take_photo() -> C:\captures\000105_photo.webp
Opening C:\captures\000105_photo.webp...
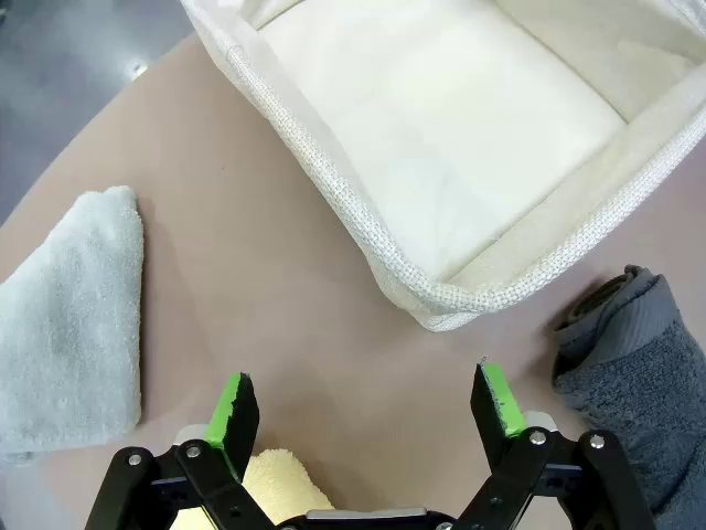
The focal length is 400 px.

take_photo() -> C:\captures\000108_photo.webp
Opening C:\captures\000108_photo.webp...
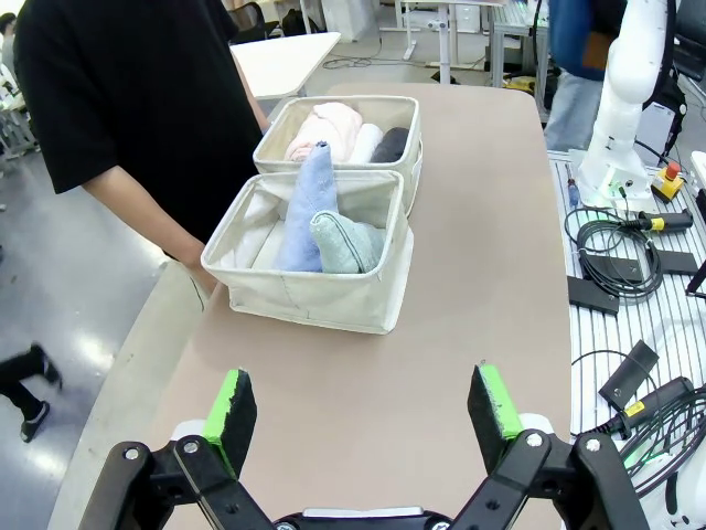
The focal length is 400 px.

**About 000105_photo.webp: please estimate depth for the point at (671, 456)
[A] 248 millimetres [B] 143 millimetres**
[B] 143 millimetres

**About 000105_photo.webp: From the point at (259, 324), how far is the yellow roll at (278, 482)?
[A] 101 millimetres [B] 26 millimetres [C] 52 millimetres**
[A] 101 millimetres

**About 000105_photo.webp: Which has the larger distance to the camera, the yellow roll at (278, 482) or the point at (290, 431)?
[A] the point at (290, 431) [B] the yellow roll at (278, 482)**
[A] the point at (290, 431)

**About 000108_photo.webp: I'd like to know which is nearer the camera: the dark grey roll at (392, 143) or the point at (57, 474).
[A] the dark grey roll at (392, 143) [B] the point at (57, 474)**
[A] the dark grey roll at (392, 143)

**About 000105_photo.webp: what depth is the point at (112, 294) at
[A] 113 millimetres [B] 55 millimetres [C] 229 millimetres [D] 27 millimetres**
[C] 229 millimetres

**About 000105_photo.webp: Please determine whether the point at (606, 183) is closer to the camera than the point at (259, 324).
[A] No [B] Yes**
[B] Yes

